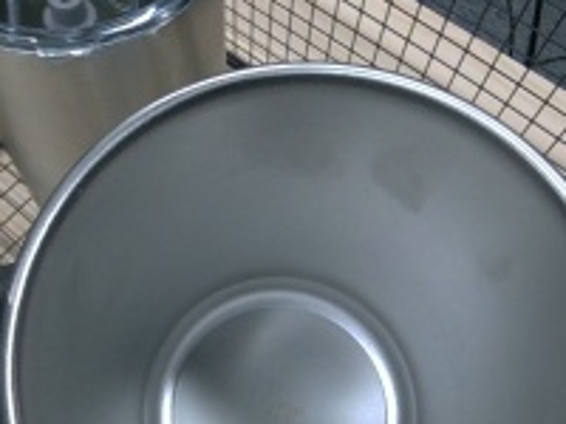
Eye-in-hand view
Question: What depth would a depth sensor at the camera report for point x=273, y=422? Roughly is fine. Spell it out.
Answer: eleven centimetres

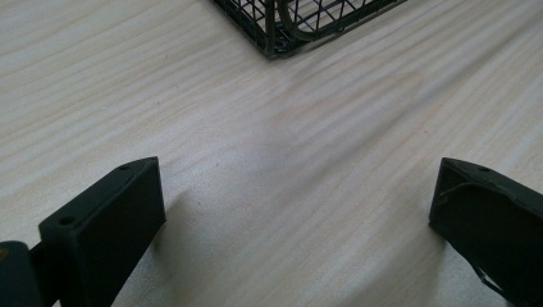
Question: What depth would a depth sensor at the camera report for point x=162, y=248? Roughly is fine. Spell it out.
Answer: nine centimetres

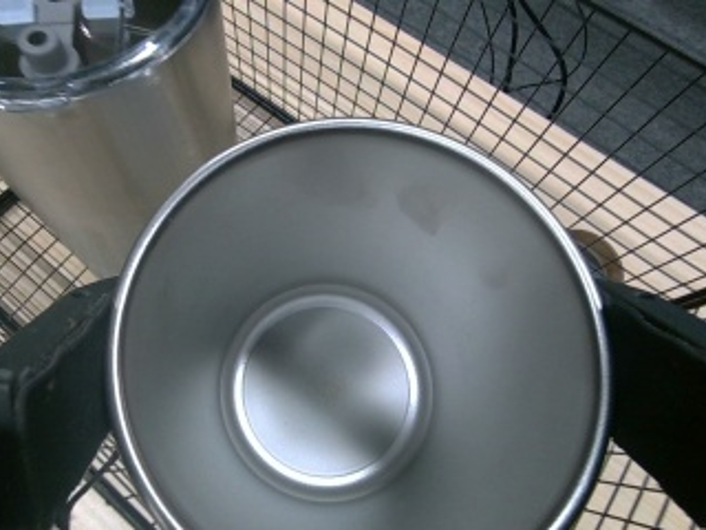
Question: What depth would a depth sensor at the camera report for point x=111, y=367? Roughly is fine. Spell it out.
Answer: seven centimetres

